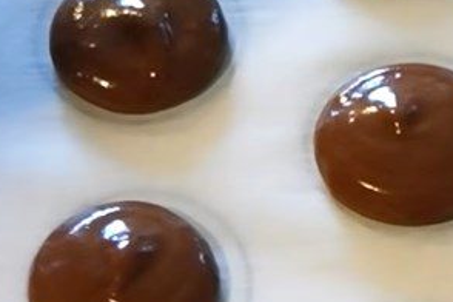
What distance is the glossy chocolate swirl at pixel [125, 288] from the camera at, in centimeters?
52.8

